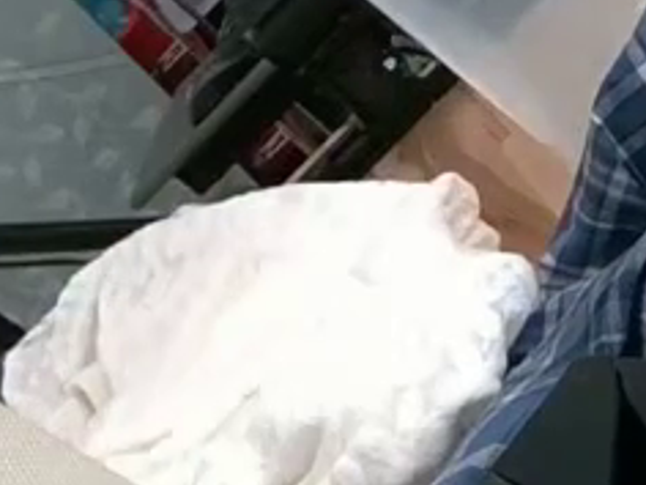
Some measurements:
The actual distance between point (327, 341) and point (299, 231) is close to 4.9in.
When point (242, 464) and point (611, 384) are compared by distance to the camera, the closer is point (611, 384).
Measured from the camera, point (299, 231) is 18.9in away.
For point (327, 341) versus point (411, 434), closer to the camera is point (411, 434).
